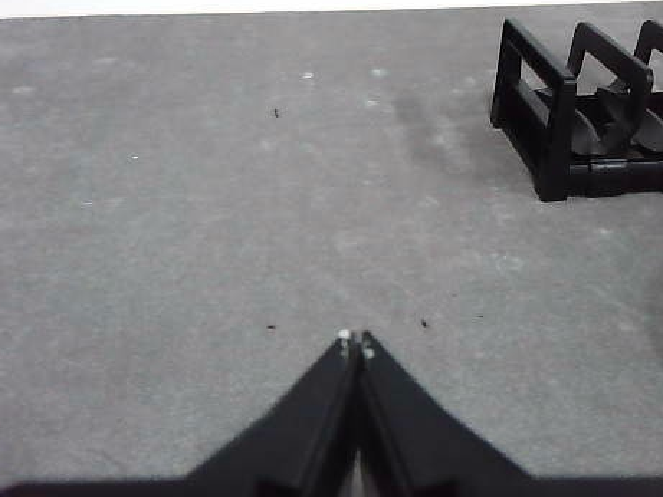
**Question:** If you stretched a string from the spot at pixel (426, 111) straight to the spot at pixel (108, 39), how long would it be? A rough figure will do. Spell it out.
**Answer:** Fourteen inches.

**Question:** How far off is the spot at pixel (337, 252) from whoever took this picture? A rough figure will do. Spell it out.
**Answer:** Fourteen inches.

**Question:** is the spot at pixel (108, 39) nearer to camera compared to the spot at pixel (391, 112)
**Answer:** Nope.

**Question:** Which one is deeper in the image, the spot at pixel (354, 203) or the spot at pixel (426, 111)?
**Answer:** The spot at pixel (426, 111).

**Question:** Depth order question: does the spot at pixel (586, 397) come after the spot at pixel (120, 98) going away from the camera?
**Answer:** Nope.

